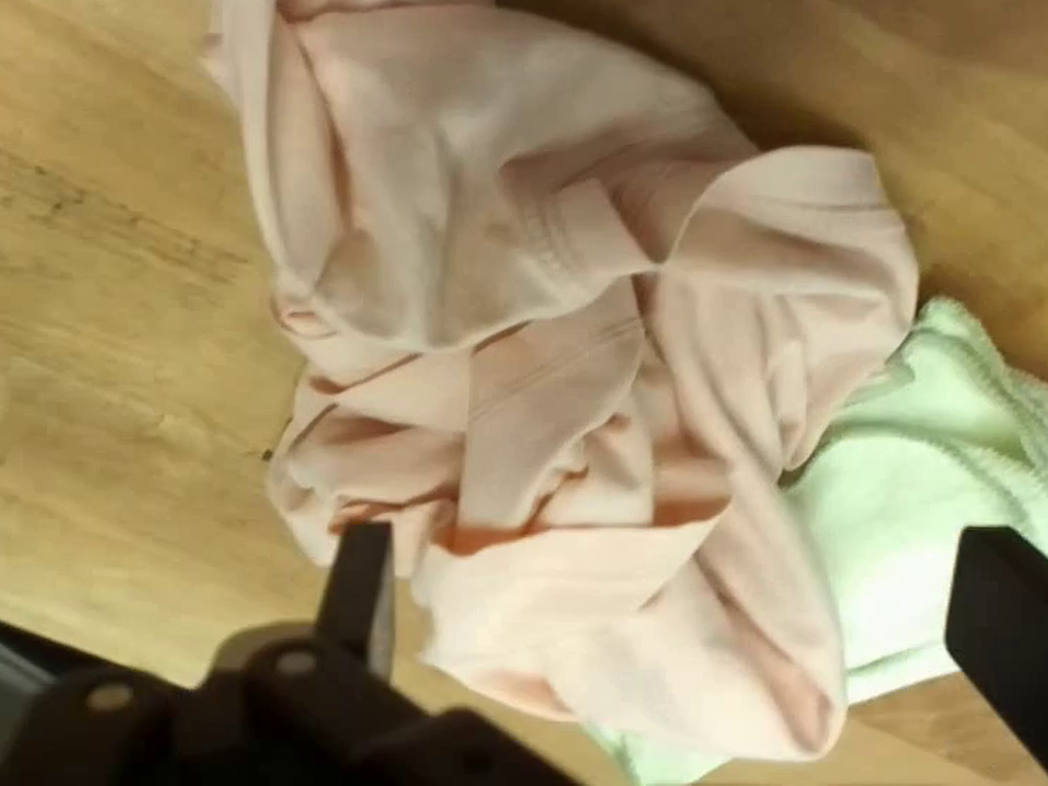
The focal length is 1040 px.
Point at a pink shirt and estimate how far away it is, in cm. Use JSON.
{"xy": [545, 255], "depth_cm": 26.4}
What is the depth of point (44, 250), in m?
0.332
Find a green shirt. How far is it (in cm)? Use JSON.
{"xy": [930, 512], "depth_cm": 32.8}
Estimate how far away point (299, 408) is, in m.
0.348
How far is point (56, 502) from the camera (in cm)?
40.3
